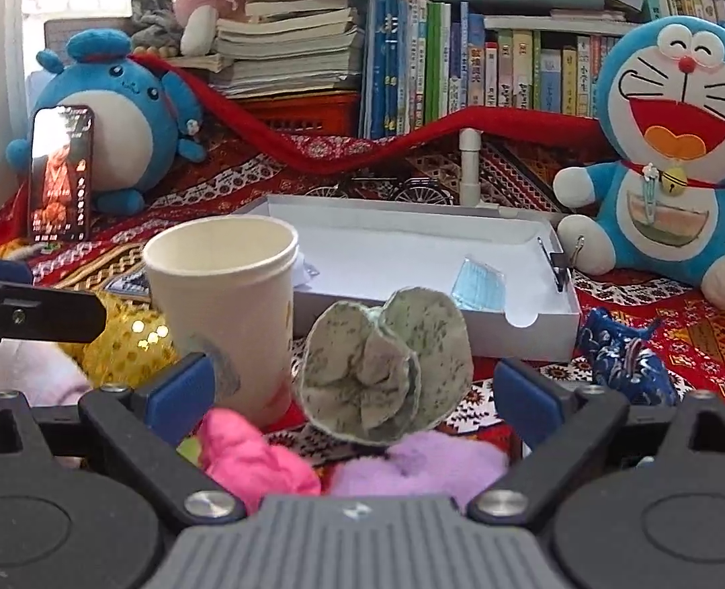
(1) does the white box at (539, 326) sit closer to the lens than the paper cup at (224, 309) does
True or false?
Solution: False.
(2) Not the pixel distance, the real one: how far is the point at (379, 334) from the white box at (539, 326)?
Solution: 11.2 cm.
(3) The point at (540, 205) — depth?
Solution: 56.1 cm.
